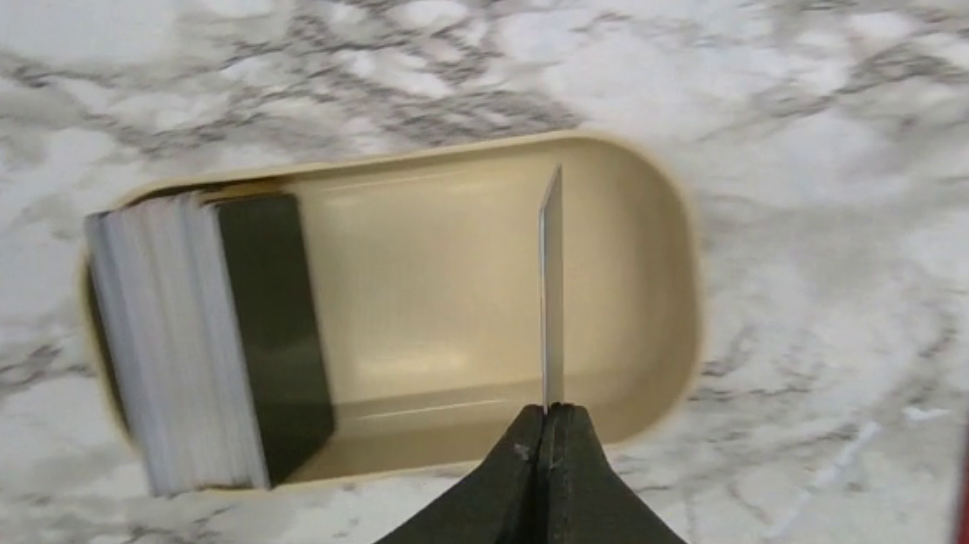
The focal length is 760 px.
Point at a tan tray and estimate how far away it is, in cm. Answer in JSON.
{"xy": [417, 219], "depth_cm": 26.7}
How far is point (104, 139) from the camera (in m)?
0.257
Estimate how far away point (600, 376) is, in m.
0.283
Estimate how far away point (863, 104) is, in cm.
26.7
